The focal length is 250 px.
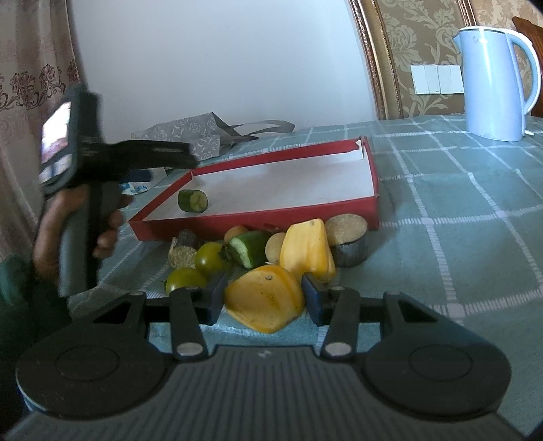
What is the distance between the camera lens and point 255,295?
12.5 cm

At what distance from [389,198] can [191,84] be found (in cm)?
87.3

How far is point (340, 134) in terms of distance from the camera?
550mm

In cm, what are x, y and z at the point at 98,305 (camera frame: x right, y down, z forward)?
(-18.7, 10.2, 22.9)

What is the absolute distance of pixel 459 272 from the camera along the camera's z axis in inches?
5.79

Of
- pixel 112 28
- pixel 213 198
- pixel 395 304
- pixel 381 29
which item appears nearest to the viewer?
pixel 395 304

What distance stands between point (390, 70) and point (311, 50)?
266 millimetres

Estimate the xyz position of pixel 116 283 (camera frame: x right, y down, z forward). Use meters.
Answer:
(-0.177, 0.082, 0.261)

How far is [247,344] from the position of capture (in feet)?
0.512

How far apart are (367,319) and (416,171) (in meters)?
0.297

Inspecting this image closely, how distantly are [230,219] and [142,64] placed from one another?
1005mm

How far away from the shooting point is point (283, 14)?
64.4 centimetres

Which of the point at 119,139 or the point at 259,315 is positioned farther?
the point at 119,139

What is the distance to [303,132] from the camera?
0.648 metres

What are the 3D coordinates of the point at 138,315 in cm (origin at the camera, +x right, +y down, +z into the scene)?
(-4.1, 3.3, 7.1)

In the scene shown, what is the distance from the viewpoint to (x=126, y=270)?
280mm

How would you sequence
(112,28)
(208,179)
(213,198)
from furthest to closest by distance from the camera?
(112,28), (208,179), (213,198)

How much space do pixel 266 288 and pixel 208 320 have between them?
41mm

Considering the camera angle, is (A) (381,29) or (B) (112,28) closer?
(A) (381,29)

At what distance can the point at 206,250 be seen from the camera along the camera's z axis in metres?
0.215

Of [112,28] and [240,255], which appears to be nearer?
[240,255]

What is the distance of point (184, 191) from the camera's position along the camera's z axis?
364 millimetres

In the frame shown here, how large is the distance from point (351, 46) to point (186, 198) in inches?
28.11
